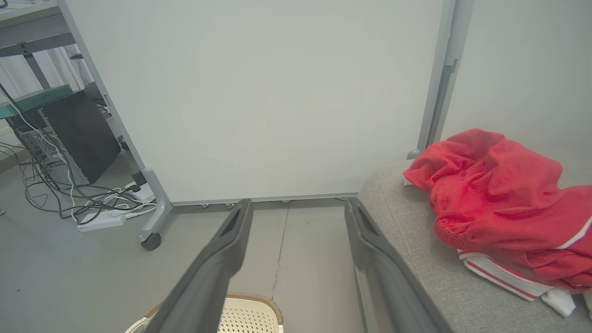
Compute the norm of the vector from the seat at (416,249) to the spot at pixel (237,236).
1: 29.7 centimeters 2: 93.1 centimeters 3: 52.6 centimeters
1
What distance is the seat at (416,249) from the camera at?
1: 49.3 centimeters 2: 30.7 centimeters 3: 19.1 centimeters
2
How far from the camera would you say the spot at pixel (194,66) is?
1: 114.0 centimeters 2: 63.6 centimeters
2
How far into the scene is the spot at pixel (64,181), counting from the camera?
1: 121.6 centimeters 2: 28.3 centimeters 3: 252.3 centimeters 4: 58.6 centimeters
1
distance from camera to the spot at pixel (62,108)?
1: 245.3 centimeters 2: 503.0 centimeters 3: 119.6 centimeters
3
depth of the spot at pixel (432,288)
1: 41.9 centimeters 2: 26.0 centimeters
2
